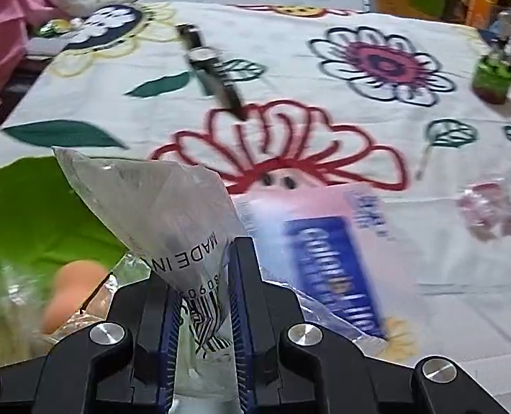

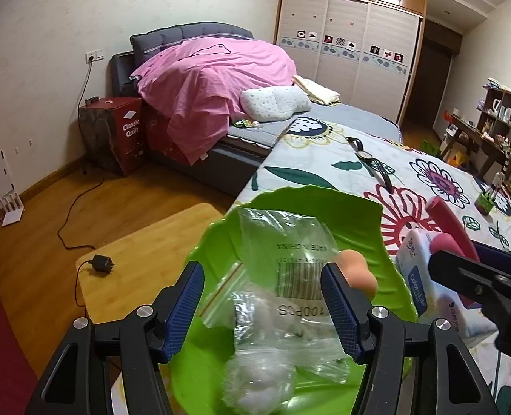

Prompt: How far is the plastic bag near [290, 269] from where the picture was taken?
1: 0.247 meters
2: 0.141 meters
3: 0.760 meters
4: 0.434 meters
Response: 2

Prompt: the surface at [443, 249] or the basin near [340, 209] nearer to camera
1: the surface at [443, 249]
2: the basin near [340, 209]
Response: 1

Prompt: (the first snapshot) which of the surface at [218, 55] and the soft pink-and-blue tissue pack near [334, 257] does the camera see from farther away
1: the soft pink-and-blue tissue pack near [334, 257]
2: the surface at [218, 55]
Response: 2

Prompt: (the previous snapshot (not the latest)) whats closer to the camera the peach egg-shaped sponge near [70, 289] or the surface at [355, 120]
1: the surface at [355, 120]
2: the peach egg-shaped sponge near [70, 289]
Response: 2

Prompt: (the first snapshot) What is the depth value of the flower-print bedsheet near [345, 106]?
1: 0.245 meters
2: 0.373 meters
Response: 2

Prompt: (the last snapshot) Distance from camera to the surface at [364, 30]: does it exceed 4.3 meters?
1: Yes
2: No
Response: 2

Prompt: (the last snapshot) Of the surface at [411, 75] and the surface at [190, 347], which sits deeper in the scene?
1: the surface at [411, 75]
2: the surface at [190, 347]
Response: 1

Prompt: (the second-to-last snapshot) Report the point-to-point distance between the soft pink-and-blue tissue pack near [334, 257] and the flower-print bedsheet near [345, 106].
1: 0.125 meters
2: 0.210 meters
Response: 2

